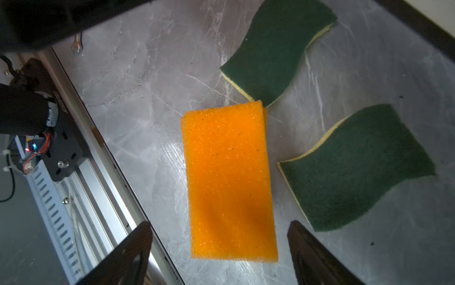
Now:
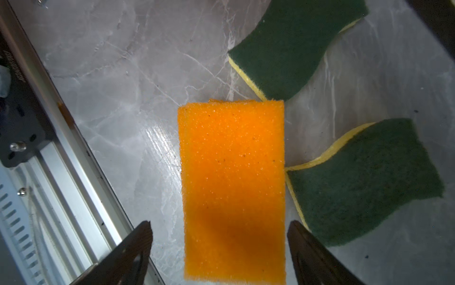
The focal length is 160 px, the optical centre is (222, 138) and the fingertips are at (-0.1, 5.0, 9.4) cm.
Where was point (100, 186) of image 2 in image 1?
[125, 193]
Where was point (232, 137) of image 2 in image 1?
[222, 134]
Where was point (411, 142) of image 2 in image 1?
[393, 125]
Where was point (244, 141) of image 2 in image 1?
[232, 137]
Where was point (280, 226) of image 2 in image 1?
[268, 205]
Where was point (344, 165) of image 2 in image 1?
[331, 153]
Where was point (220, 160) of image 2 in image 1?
[213, 154]
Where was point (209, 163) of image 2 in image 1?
[205, 158]
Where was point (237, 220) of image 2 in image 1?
[231, 204]
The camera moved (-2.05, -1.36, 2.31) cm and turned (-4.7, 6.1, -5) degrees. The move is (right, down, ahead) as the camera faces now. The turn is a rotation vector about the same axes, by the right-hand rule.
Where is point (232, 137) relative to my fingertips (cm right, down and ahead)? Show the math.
Same point in image 1: (222, 134)
Lens distortion: small
Without the rotation = (222, 134) rotated by (4.7, -6.1, 5) degrees = (206, 120)
Shift in x = 206 - 232 = -26 px
Pixels from centre = 206 - 222 = -16 px
Depth = (focal length × move right - pixels from centre × move ahead) / shift = (160 × (-2.05) - (-16) × 2.31) / (-26) = (-328 - (-36.96)) / (-26) = -291.04 / (-26) = 11.2 cm
Right of the camera = (x - centre x) × depth / focal length = (232 - 222) × 11.2 / 160 = 0.7 cm
Down from the camera = (y - centre y) × depth / focal length = (137 - 138) × 11.2 / 160 = -0.1 cm
From the fingertips = (right, down, depth) - fingertips = (0.7, -0.1, 11.2) - (-0.1, 5.0, 9.4) = (0.8, -5.1, 1.8) cm
Between the fingers? no
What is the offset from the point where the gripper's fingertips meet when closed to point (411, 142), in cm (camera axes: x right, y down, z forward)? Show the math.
Same point in image 1: (393, 125)
Lens distortion: small
Without the rotation = (393, 125) rotated by (4.7, -6.1, 5) degrees = (362, 127)
Shift in x = 362 - 411 = -49 px
Pixels from centre = 362 - 222 = 140 px
Depth = (focal length × move right - pixels from centre × move ahead) / shift = (160 × (-2.05) - 140 × 2.31) / (-49) = (-328 - 323.4) / (-49) = -651.4 / (-49) = 13.3 cm
Right of the camera = (x - centre x) × depth / focal length = (411 - 222) × 13.3 / 160 = 15.7 cm
Down from the camera = (y - centre y) × depth / focal length = (142 - 138) × 13.3 / 160 = 0.3 cm
From the fingertips = (right, down, depth) - fingertips = (15.7, 0.3, 13.3) - (-0.1, 5.0, 9.4) = (15.8, -4.7, 3.9) cm
Between the fingers? no
